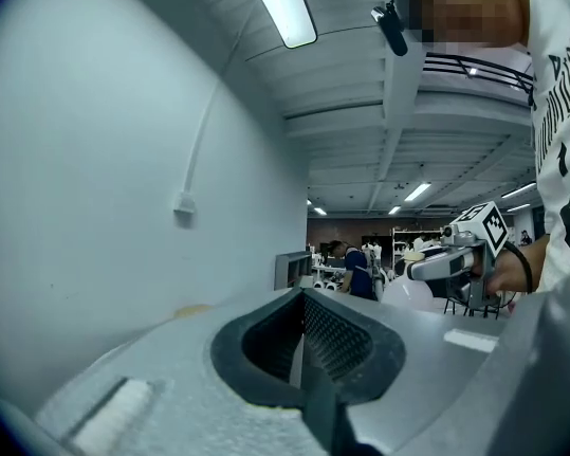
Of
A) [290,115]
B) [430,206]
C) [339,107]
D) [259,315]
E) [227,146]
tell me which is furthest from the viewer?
[430,206]

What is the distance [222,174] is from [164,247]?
1.761 ft

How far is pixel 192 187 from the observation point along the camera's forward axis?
0.759 m

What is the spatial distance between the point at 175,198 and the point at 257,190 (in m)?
0.705

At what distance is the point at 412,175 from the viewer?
2.623 meters

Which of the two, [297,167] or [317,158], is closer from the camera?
[297,167]

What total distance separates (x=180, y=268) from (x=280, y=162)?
1.374 meters

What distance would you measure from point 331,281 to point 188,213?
4.178m

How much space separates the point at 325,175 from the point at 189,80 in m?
2.979

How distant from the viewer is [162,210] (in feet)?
2.046

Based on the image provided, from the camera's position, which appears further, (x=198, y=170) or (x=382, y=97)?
(x=382, y=97)

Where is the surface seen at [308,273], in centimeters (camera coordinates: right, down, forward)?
(32.5, 65.4, 223.7)

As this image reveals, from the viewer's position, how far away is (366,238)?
4695mm

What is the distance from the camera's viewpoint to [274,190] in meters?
1.543

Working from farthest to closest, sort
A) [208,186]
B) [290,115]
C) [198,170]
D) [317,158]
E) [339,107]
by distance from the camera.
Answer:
[317,158] → [290,115] → [339,107] → [208,186] → [198,170]

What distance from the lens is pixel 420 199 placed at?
3.915 m

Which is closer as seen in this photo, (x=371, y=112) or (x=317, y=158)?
(x=371, y=112)

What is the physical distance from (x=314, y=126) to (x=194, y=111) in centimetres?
130.8

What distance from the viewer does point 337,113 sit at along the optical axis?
1422 millimetres

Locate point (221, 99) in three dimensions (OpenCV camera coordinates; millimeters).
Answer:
(-430, -816, 821)

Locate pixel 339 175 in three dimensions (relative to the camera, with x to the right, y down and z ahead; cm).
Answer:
(114.9, -110.6, 310.7)

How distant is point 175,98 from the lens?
22.25 inches

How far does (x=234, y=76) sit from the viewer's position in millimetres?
866
